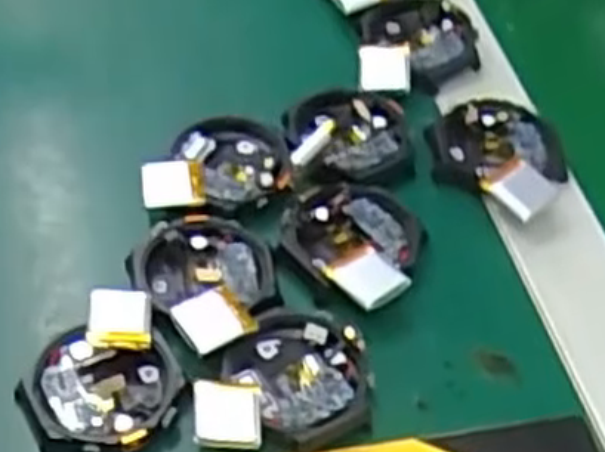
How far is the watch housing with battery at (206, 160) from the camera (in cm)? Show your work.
Edge pixels: (141, 166), (289, 166)
Actual size ≈ 5.8 cm
Apparent size = 289 − 141 = 148 px
Focal length ≈ 1060 px
Distance from the camera = focal length × actual size ÷ apparent size = 1060 × 5.8 ÷ 148 = 41.5 cm
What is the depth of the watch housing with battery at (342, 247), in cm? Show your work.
Edge pixels: (300, 197), (405, 292)
Actual size ≈ 5.2 cm
Apparent size = √((405 − 300)² + (292 − 197)²) = 142 px
Distance from the camera = focal length × actual size ÷ apparent size = 1060 × 5.2 ÷ 142 = 38.8 cm
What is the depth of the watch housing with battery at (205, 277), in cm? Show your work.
Edge pixels: (157, 223), (254, 328)
Actual size ≈ 5.2 cm
Apparent size = √((254 − 157)² + (328 − 223)²) = 143 px
Distance from the camera = focal length × actual size ÷ apparent size = 1060 × 5.2 ÷ 143 = 38.5 cm
